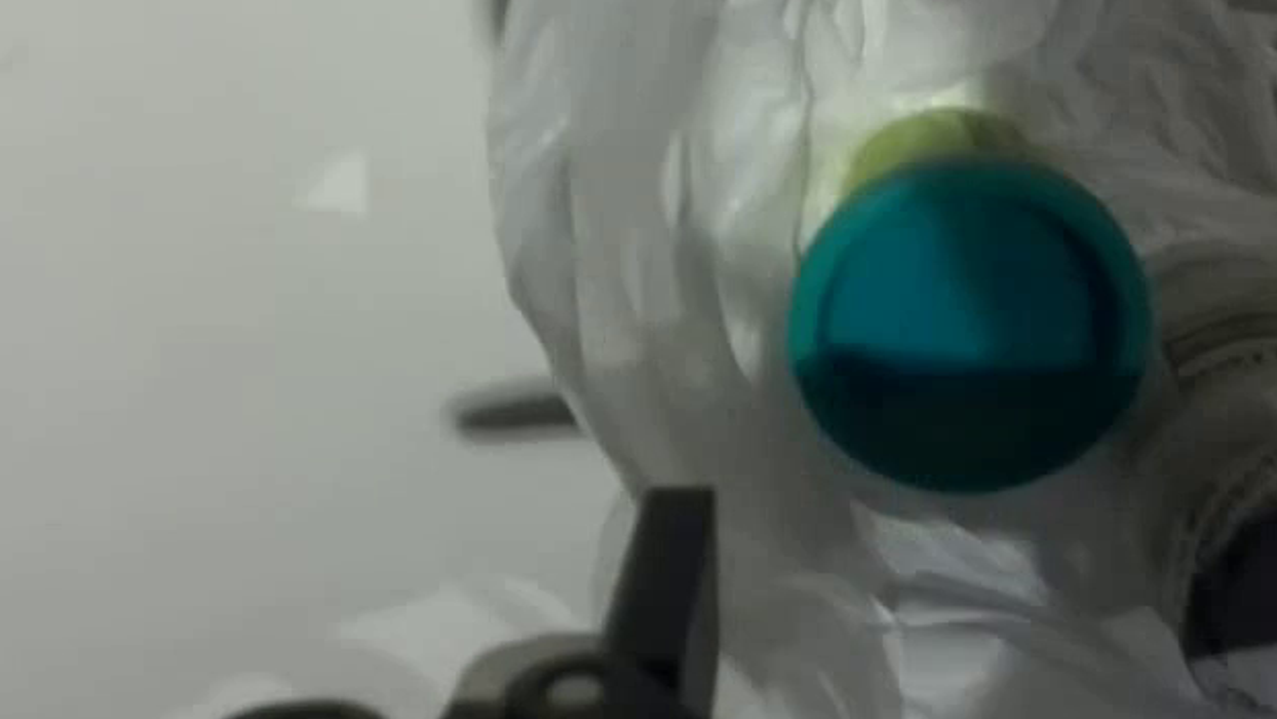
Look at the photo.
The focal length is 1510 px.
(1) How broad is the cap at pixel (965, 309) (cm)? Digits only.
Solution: 5.0
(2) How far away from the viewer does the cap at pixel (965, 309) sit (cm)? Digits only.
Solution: 21.2
